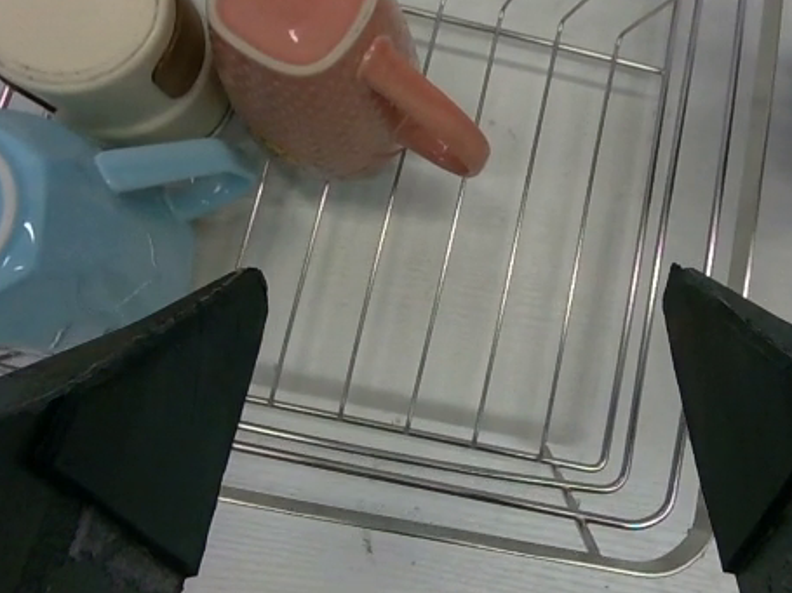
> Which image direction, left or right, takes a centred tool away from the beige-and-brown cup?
Right.
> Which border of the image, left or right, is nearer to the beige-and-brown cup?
Left.
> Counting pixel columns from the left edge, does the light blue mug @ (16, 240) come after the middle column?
No.
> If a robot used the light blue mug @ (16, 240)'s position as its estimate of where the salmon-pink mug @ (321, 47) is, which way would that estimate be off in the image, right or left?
Left.
